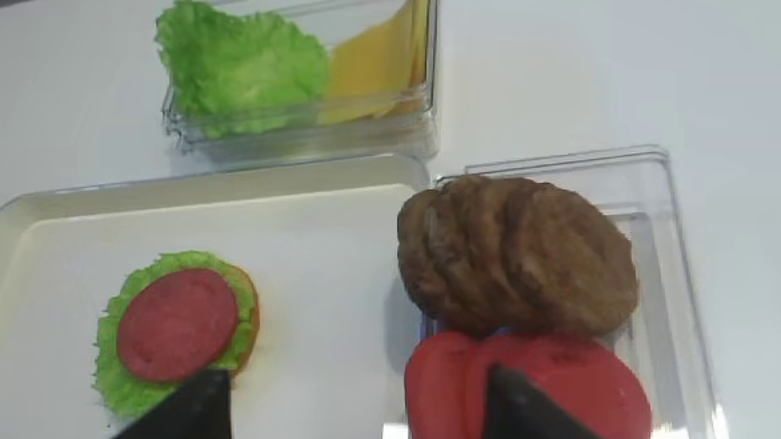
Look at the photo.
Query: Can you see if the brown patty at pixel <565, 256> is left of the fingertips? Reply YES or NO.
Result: NO
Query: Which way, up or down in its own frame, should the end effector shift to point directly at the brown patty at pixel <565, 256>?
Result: down
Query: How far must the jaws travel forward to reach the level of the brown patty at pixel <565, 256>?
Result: 22.7 centimetres
